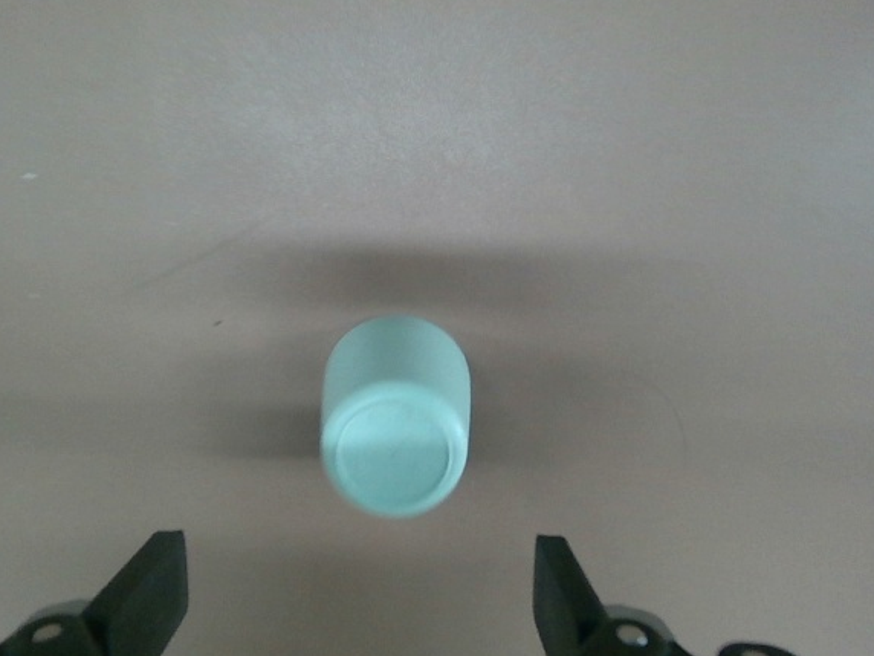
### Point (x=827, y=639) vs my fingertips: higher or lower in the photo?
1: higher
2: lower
2: lower

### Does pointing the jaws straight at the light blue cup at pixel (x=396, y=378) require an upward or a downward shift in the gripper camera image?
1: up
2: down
1: up

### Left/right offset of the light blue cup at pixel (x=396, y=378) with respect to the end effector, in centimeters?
0.8 cm right

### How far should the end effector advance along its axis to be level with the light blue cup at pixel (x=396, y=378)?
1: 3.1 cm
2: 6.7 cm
2: 6.7 cm

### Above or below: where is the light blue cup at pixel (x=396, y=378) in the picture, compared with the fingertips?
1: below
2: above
2: above

